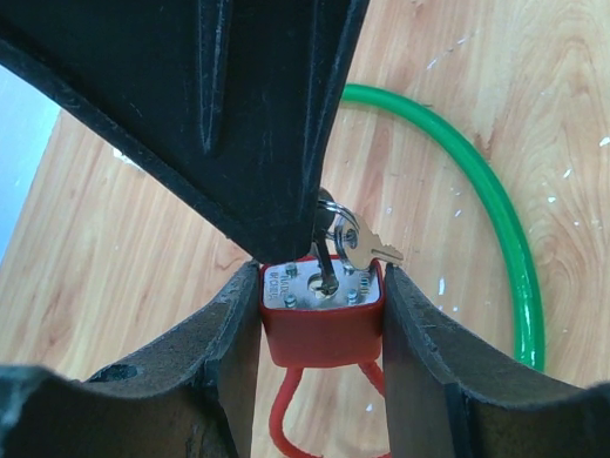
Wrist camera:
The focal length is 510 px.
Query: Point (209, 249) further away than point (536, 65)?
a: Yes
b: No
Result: a: Yes
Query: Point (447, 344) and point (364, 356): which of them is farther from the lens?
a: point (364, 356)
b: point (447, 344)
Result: a: point (364, 356)
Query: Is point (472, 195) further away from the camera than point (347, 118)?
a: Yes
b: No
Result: b: No
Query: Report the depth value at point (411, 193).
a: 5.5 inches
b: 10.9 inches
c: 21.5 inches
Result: b: 10.9 inches
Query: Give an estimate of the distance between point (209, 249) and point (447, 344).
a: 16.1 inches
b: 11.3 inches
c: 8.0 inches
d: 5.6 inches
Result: b: 11.3 inches
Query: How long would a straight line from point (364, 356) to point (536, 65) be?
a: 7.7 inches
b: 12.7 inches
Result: a: 7.7 inches
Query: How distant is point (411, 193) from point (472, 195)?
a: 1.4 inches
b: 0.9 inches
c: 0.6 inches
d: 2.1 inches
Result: a: 1.4 inches
